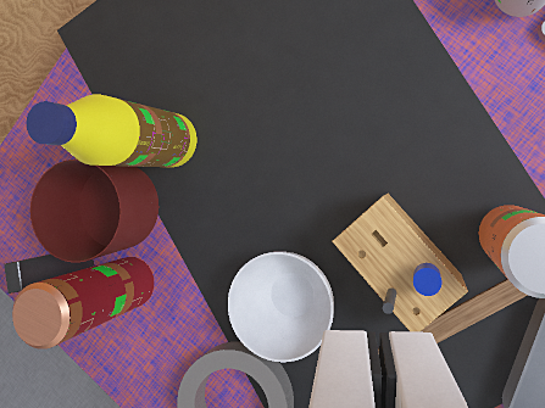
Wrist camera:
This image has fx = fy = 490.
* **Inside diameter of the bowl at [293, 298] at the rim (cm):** 9.4 cm
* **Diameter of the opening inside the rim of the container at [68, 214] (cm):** 9.4 cm
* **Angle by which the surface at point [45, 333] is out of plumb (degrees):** 90°
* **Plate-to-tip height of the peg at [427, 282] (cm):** 2.2 cm
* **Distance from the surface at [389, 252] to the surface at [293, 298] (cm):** 13.2 cm
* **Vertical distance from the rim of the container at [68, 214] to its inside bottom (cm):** 6.5 cm
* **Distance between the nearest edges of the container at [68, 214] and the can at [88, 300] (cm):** 0.7 cm
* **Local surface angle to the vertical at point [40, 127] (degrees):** 90°
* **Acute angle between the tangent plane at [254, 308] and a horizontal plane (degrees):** 52°
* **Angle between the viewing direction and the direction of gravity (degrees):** 17°
